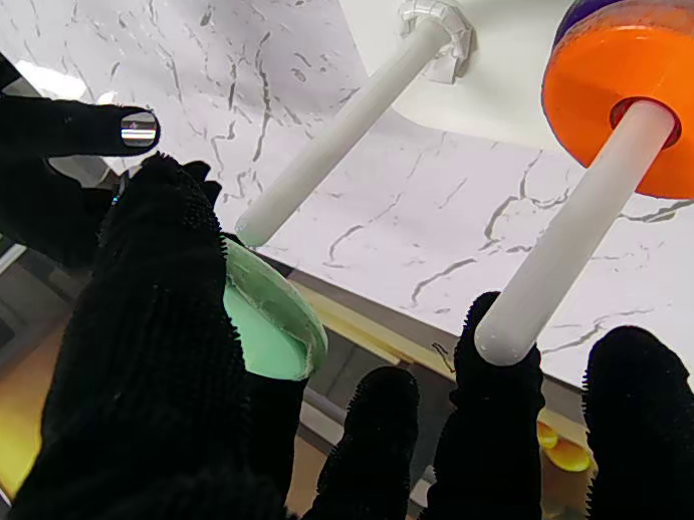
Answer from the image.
**Let me know the depth of the spot at pixel (500, 161). Answer in mm. A rough figure will do.**
256

**Taking depth into account, what's the distance between the spot at pixel (133, 151) and the spot at pixel (441, 182)? Answer in mm. A rough figure will do.**
157

**what depth is the spot at pixel (66, 232) at
Answer in mm. A rough figure will do.**
276

**Let me check the distance from the spot at pixel (693, 181) to the spot at pixel (66, 232). Answer in mm. A rough figure will do.**
267

**Distance of the spot at pixel (574, 454) from the lens? Answer in mm. A rough figure will do.**
580

**How far from the camera would you say the spot at pixel (582, 487) is? Answer in mm. A rough figure will do.**
563

**how about the spot at pixel (441, 182), is it farther than 400 mm from the camera**
No

**Measure how far the spot at pixel (582, 487) and the spot at pixel (574, 454) are from each other. Answer in mm. A rough figure will do.**
33

